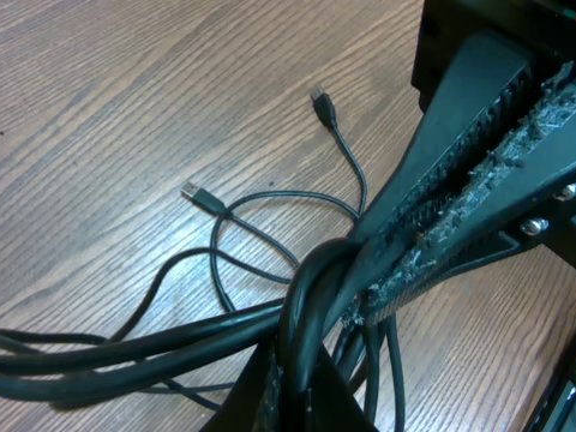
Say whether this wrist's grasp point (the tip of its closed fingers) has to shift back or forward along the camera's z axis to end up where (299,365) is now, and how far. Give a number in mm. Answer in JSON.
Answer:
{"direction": "back", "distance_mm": 25}

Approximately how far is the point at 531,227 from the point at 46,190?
1.132ft

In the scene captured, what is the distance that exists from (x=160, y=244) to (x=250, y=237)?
0.245ft

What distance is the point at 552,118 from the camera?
3.51 inches

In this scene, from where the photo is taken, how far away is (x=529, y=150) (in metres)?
0.09

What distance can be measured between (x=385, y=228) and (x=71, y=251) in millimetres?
290

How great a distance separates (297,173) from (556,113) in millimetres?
285

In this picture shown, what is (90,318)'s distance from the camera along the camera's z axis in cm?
29.8

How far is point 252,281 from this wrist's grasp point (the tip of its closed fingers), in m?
0.24

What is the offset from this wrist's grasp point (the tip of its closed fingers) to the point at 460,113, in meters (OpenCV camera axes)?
(0.043, -0.060, 0.003)

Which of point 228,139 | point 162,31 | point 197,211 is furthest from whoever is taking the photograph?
point 162,31

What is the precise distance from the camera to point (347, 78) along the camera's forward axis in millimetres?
417

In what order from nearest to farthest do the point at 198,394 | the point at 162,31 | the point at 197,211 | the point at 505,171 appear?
the point at 505,171 → the point at 198,394 → the point at 197,211 → the point at 162,31

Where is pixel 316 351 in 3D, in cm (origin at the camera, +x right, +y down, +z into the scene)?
(0.5, 2.5, 7.3)

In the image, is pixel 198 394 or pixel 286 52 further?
pixel 286 52

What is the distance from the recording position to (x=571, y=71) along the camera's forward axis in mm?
92

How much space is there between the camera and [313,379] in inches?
2.75

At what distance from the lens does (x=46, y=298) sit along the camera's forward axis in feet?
0.98

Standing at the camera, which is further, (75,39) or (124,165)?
(75,39)

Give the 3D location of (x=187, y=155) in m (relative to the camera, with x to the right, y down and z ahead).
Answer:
(-0.091, -0.055, 0.356)

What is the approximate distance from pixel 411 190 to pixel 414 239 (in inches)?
0.50

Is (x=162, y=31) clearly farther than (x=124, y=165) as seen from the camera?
Yes

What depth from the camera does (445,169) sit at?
0.10 meters

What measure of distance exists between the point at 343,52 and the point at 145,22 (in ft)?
0.69

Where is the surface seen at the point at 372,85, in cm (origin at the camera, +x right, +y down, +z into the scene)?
(9.2, -14.1, 42.0)

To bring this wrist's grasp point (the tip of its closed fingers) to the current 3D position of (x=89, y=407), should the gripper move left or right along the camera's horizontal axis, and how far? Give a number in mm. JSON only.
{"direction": "left", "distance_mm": 143}

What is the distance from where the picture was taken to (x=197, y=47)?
39.7cm
